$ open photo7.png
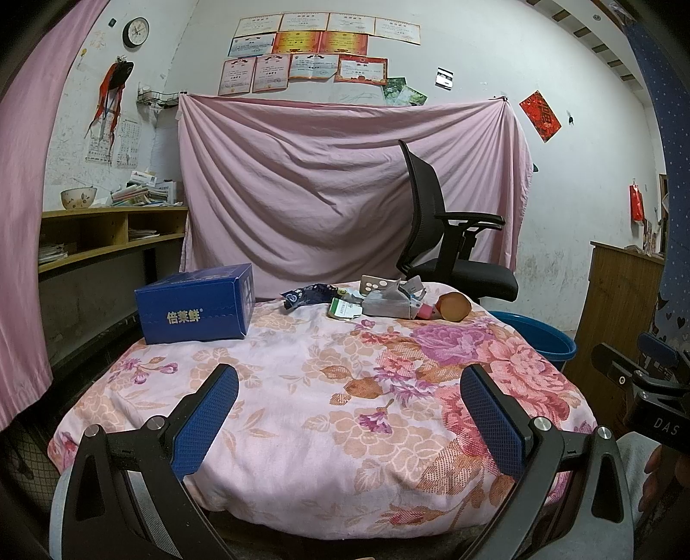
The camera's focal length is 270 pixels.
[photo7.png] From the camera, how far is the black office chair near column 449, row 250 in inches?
Approximately 30.8 inches.
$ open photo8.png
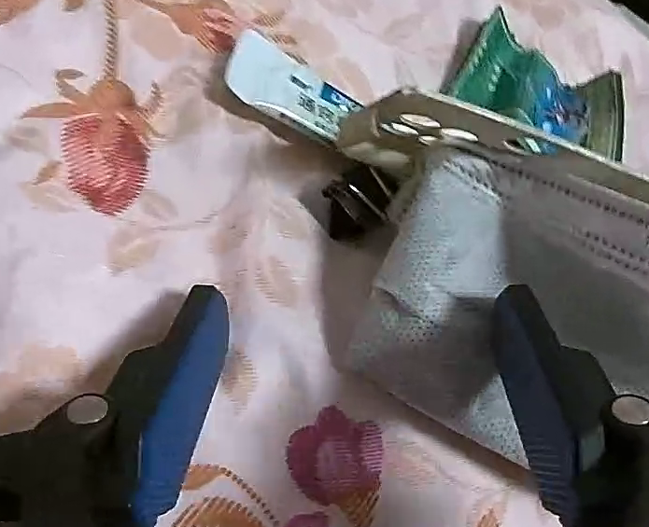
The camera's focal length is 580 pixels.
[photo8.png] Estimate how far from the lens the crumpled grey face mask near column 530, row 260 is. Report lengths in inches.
Approximately 4.7 inches.
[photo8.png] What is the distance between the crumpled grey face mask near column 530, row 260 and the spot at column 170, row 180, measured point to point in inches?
Approximately 3.4 inches.
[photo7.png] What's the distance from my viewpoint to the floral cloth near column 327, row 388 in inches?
Approximately 9.4 inches.
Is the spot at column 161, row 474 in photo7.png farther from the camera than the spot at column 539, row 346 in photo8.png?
No.
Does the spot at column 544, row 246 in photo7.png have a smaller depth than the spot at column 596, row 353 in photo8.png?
No.
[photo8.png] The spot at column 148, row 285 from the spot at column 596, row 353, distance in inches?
Approximately 3.8 inches.
